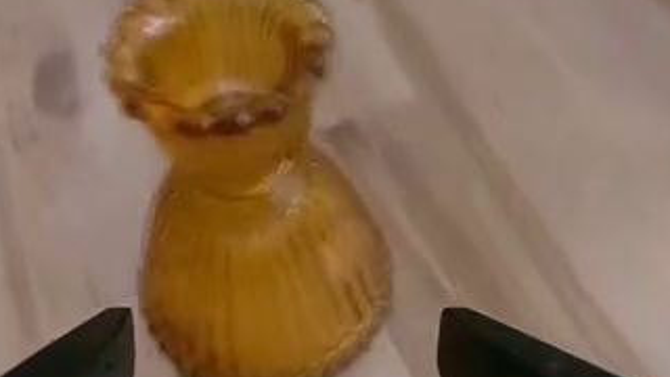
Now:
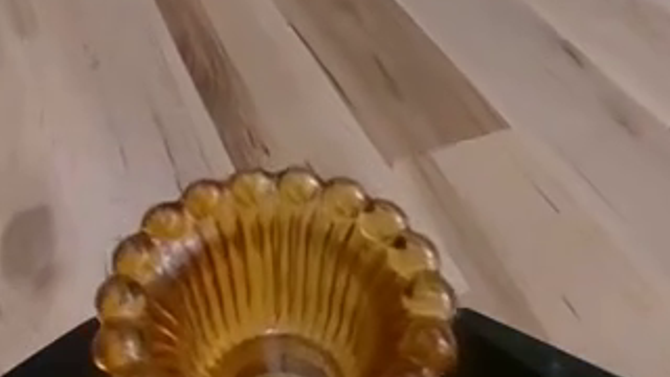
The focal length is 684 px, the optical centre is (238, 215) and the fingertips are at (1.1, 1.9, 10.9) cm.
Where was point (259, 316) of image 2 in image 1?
[217, 72]
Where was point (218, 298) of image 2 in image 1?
[189, 61]
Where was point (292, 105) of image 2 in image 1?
out of view
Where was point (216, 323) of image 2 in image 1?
[189, 79]
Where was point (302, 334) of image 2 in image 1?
[246, 87]
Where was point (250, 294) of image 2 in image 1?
[210, 56]
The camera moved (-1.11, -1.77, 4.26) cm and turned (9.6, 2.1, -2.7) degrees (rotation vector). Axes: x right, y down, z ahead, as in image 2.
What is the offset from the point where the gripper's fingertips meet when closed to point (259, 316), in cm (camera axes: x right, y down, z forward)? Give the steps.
Same point in image 1: (217, 72)
Lens distortion: small
With the camera's turn undone = (217, 72) rotated by (-9.6, -2.1, 2.7) degrees = (196, 187)
Shift in y = 187 - 316 = -129 px
Pixels from centre = 187 - 215 = -28 px
Depth = (focal length * move down - pixels from centre * move ahead) / shift = (684 * (-1.77) - (-28) * 4.26) / (-129) = (-1210.68 - (-119.28)) / (-129) = -1091.4 / (-129) = 8.5 cm
Right of the camera = (x - centre x) * depth / focal length = (259 - 238) * 8.5 / 684 = 0.3 cm
Down from the camera = (y - centre y) * depth / focal length = (316 - 215) * 8.5 / 684 = 1.3 cm
Offset = (right, down, depth) - fingertips = (0.3, 1.3, 8.5) - (1.1, 1.9, 10.9) = (-0.8, -0.6, -2.4) cm
Between the fingers? maybe
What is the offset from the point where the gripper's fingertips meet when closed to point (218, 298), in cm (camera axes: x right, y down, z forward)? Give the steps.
Same point in image 1: (189, 61)
Lens distortion: small
With the camera's turn undone = (189, 61) rotated by (-9.6, -2.1, 2.7) degrees = (170, 175)
Shift in y = 175 - 298 = -123 px
Pixels from centre = 175 - 215 = -40 px
Depth = (focal length * move down - pixels from centre * move ahead) / shift = (684 * (-1.77) - (-40) * 4.26) / (-123) = (-1210.68 - (-170.4)) / (-123) = -1040.28 / (-123) = 8.5 cm
Right of the camera = (x - centre x) * depth / focal length = (218 - 238) * 8.5 / 684 = -0.2 cm
Down from the camera = (y - centre y) * depth / focal length = (298 - 215) * 8.5 / 684 = 1.0 cm
Offset = (right, down, depth) - fingertips = (-0.2, 1.0, 8.5) - (1.1, 1.9, 10.9) = (-1.3, -0.9, -2.4) cm
Between the fingers? maybe
